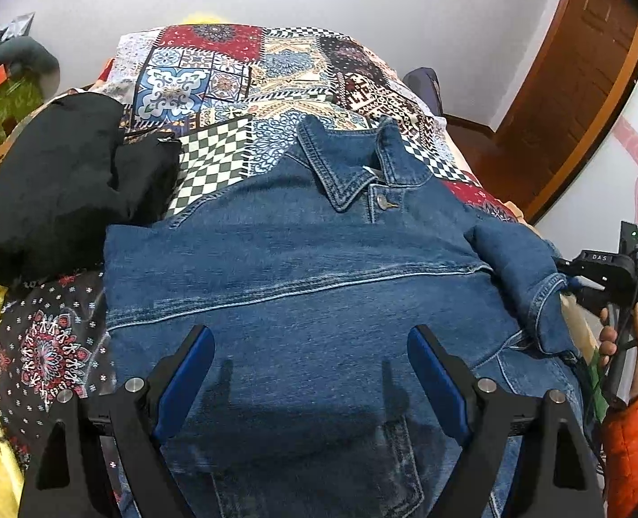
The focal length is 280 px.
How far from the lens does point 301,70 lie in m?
0.455

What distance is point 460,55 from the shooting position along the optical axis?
1.184 meters

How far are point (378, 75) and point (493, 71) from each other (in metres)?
1.598

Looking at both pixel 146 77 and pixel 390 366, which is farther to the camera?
pixel 146 77

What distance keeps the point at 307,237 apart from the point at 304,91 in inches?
13.25

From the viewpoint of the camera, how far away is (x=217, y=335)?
159 millimetres

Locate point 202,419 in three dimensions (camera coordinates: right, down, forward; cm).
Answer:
(-6.4, 9.0, 12.4)

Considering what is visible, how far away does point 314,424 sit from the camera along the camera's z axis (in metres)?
0.128

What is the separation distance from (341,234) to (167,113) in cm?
40.1

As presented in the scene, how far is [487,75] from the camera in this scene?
130.8cm

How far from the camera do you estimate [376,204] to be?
9.79 inches

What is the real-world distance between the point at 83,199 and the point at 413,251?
28.8 cm

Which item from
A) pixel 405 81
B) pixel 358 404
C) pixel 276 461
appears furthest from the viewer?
pixel 405 81

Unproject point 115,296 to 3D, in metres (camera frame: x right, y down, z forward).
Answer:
(-0.152, 0.029, 0.163)

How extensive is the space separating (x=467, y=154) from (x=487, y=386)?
6.079 ft

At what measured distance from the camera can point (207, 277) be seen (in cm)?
18.7

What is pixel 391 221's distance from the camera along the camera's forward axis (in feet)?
0.825

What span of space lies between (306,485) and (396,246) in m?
0.195

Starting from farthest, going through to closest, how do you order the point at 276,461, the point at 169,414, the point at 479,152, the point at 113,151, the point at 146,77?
the point at 479,152, the point at 146,77, the point at 113,151, the point at 276,461, the point at 169,414

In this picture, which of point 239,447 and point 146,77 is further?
point 146,77

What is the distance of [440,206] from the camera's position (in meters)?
0.286

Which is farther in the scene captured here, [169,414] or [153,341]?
[153,341]

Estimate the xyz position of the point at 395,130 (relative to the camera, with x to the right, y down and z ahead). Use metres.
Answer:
(0.080, -0.133, 0.256)
